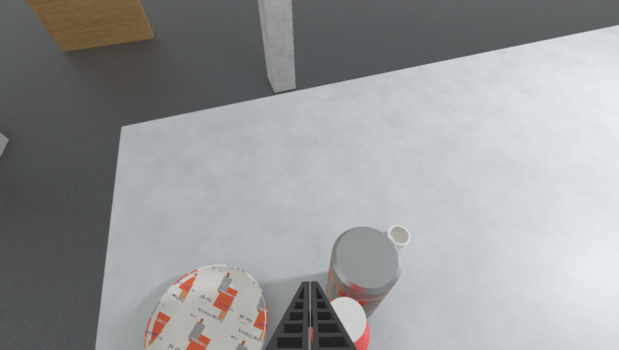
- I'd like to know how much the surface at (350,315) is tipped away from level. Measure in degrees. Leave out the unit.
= 0
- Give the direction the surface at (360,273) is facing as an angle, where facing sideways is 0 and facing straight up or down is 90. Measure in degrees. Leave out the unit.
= 90
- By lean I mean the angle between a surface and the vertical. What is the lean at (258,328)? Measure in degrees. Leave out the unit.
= 63
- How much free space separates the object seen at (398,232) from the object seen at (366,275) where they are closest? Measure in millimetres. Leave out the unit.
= 55
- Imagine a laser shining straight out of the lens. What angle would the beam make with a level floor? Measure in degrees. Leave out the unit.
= 51
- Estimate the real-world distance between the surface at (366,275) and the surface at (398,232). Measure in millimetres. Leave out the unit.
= 175
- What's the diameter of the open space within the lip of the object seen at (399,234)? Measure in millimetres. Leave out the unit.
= 27
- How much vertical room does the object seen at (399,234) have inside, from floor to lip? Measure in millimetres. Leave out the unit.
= 12
